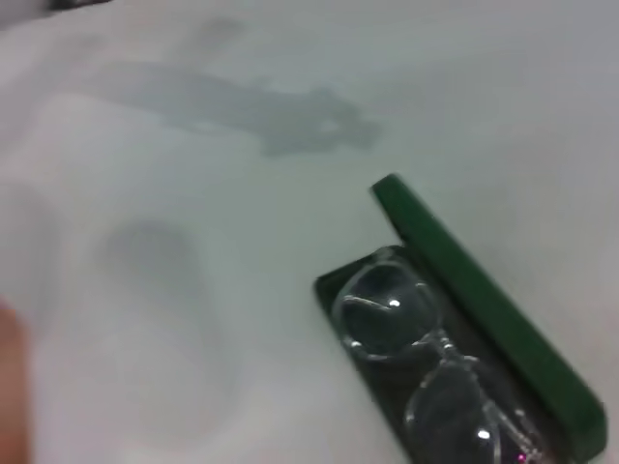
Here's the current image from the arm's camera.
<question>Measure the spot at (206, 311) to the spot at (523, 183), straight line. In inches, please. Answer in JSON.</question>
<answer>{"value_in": 9.1}</answer>
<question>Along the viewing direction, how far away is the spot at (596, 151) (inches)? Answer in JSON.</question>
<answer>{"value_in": 16.2}</answer>
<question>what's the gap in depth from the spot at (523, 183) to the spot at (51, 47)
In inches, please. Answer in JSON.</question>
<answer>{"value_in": 9.1}</answer>
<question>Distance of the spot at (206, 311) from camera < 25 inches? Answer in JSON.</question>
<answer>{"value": true}</answer>
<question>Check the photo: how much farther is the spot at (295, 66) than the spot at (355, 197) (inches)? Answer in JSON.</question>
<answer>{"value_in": 4.8}</answer>
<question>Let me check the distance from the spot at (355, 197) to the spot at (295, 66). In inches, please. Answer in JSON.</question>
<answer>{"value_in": 7.2}</answer>
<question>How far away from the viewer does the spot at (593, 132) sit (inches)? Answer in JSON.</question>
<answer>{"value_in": 16.7}</answer>
